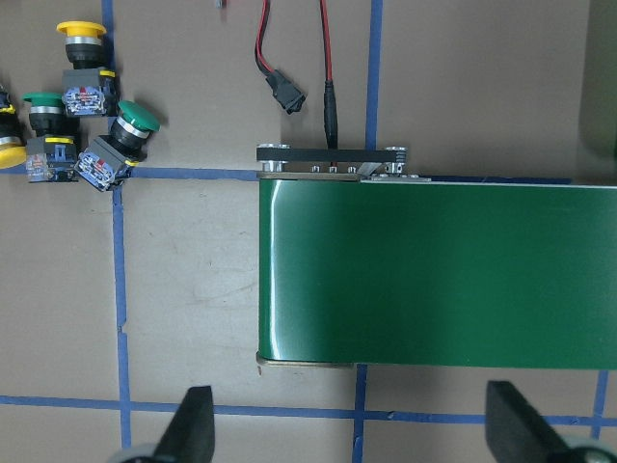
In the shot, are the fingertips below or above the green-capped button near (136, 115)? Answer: below
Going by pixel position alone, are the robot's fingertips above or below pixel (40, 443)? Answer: above
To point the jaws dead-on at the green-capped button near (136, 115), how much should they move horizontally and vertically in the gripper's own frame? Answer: left 16.6 centimetres / up 13.3 centimetres
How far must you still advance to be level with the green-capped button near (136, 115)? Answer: 24.3 centimetres
